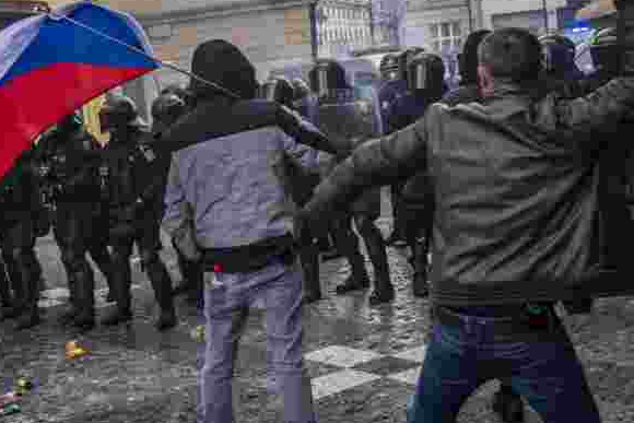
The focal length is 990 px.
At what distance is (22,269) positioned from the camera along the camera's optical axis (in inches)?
337

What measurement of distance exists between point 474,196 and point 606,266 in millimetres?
937

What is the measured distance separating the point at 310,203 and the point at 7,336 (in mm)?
5318

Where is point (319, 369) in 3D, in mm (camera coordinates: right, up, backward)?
(13, -996, -6306)

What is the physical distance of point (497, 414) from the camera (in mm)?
5160

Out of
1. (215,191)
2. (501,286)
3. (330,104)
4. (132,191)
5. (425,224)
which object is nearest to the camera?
(501,286)

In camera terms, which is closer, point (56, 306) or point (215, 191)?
point (215, 191)

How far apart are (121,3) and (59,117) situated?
52.3 ft

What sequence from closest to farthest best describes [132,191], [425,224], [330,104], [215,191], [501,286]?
[501,286]
[215,191]
[425,224]
[132,191]
[330,104]

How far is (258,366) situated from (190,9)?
16.2m

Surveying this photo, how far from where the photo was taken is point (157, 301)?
317 inches

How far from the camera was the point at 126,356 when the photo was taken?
23.5ft

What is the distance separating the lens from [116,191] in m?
8.28

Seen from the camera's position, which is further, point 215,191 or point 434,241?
point 215,191

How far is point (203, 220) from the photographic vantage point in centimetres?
460

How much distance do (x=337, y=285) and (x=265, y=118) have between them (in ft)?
15.1

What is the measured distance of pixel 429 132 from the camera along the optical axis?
341cm

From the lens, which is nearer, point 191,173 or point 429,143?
point 429,143

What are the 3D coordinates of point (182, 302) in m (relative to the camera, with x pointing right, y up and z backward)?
(-1.23, -0.83, -9.01)

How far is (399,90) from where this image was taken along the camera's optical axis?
360 inches

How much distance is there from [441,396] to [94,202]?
17.9 feet

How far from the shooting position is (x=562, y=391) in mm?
3207

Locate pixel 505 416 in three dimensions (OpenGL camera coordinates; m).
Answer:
(0.93, -1.02, -5.09)
